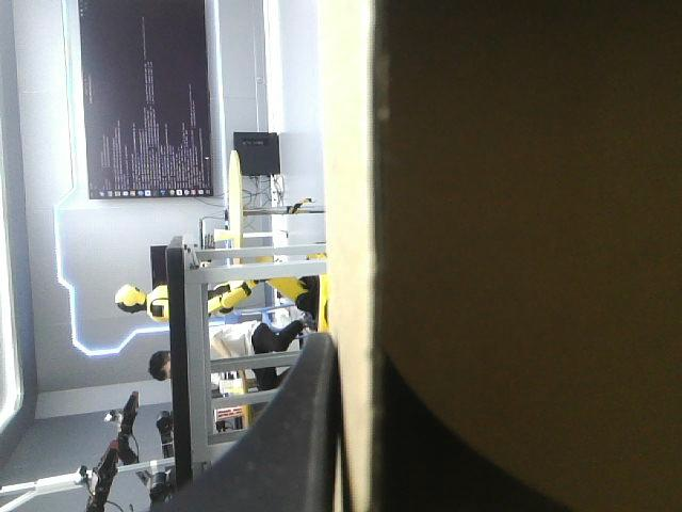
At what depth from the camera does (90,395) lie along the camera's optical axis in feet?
15.448

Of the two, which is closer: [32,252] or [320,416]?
[320,416]

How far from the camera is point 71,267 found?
4597 millimetres

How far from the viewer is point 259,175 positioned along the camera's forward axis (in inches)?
183.67

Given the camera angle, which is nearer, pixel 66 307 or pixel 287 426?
pixel 287 426

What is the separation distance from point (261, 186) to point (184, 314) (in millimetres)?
3238

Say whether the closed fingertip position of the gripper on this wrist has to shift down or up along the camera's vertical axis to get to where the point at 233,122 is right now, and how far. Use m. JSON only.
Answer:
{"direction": "up", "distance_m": 0.982}

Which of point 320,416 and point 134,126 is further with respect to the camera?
point 134,126

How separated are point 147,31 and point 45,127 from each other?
3.832ft

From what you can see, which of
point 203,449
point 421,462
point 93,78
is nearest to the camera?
point 421,462

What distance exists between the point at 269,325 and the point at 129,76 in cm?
250.4

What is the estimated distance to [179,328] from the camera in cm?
151.2

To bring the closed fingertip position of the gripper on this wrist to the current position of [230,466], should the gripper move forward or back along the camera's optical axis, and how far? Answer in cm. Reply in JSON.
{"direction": "back", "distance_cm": 5.2}

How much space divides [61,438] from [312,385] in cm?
506.8

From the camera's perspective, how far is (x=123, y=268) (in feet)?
15.333

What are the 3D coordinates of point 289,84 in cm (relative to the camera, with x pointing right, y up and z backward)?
(-37.6, 114.7, -417.9)

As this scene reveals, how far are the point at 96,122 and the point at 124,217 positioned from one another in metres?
0.827

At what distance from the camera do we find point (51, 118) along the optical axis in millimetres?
4432

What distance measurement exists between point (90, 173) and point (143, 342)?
1.563 m

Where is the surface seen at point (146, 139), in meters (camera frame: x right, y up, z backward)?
(-1.634, 0.777, -4.550)

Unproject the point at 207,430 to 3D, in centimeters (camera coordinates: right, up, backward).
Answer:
(-37.8, -58.7, -155.0)

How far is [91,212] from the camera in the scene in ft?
15.001

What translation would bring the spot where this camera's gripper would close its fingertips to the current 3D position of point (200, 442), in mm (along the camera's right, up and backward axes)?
(-397, -587, -1424)

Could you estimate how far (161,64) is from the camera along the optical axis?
14.769 feet

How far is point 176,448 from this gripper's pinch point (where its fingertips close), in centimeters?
158.9

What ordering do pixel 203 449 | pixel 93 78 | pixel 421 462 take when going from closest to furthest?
pixel 421 462, pixel 203 449, pixel 93 78

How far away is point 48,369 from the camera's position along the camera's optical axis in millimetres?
4661
